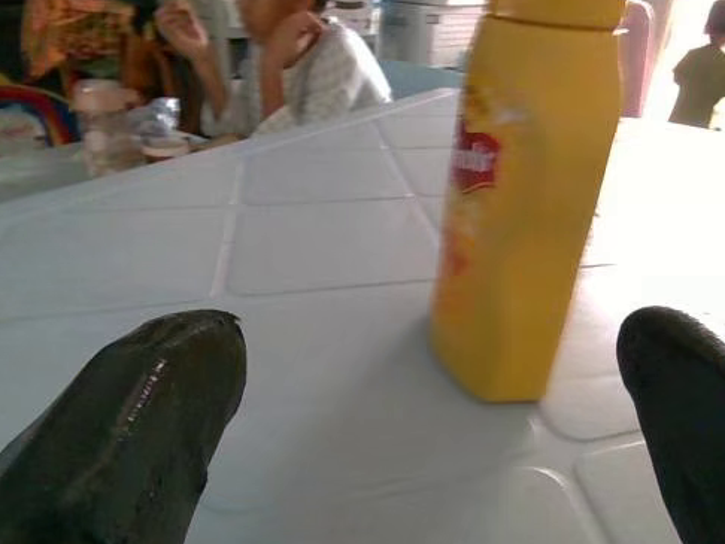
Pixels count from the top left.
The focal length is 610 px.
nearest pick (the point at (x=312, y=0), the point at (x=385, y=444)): point at (x=385, y=444)
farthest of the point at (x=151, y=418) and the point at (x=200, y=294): point at (x=200, y=294)
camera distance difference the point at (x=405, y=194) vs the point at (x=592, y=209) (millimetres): 182
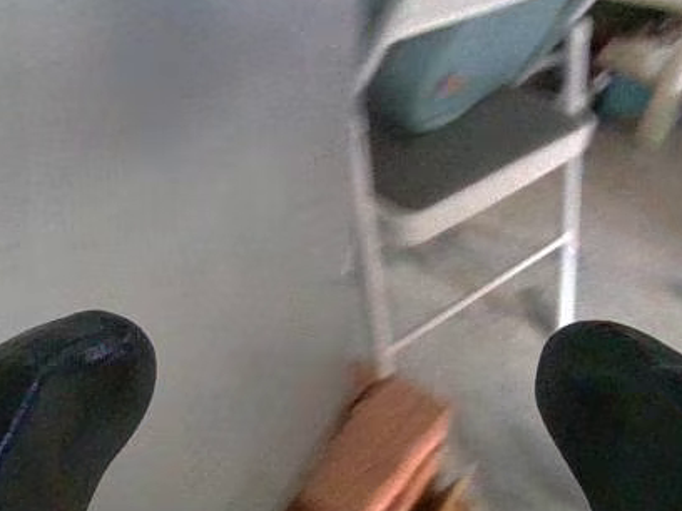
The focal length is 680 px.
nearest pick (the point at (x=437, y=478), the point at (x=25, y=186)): point at (x=25, y=186)
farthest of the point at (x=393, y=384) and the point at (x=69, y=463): point at (x=393, y=384)
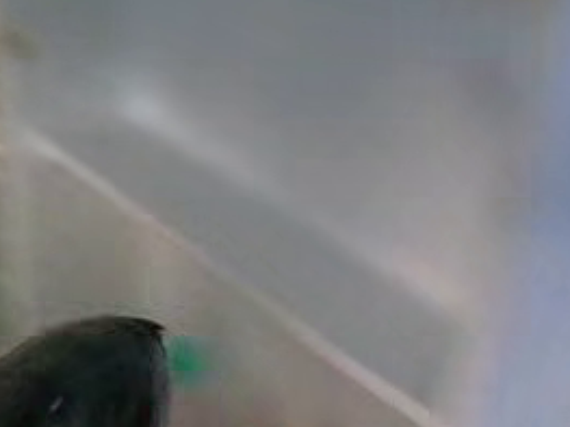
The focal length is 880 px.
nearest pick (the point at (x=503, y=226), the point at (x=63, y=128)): point at (x=503, y=226)
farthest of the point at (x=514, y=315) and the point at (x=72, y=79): point at (x=72, y=79)
